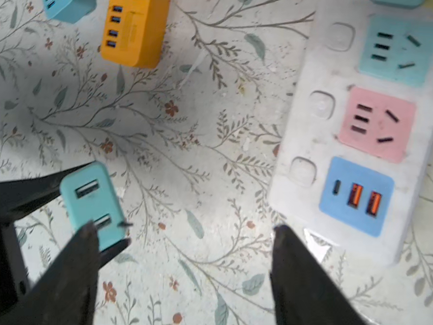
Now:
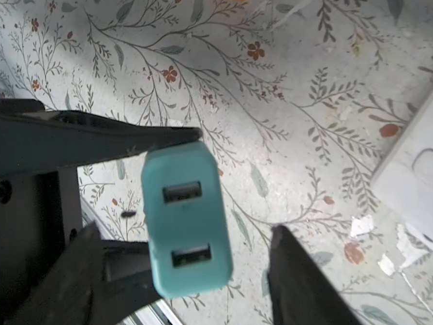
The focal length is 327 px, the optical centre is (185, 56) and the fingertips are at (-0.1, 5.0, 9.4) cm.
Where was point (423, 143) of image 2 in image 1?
[292, 154]
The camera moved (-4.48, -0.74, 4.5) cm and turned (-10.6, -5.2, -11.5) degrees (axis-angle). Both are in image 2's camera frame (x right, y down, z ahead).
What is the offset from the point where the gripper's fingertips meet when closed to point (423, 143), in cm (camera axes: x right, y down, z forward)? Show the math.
Same point in image 1: (292, 154)
Lens distortion: small
Without the rotation = (292, 154) rotated by (10.6, 5.2, 11.5) degrees = (305, 115)
Parallax in x = 305 - 423 = -118 px
Pixels from centre = 305 - 185 = 120 px
Depth = (focal length · move right - pixels from centre · move ahead) / parallax = (327 · (-4.48) - 120 · 4.5) / (-118) = (-1464.96 - 540) / (-118) = -2004.96 / (-118) = 17.0 cm
Right of the camera ≈ 12.5 cm
Down from the camera ≈ 4.2 cm
From the fingertips = (right, down, depth) - fingertips = (12.5, 4.2, 17.0) - (-0.1, 5.0, 9.4) = (12.6, -0.8, 7.6) cm
Between the fingers? no
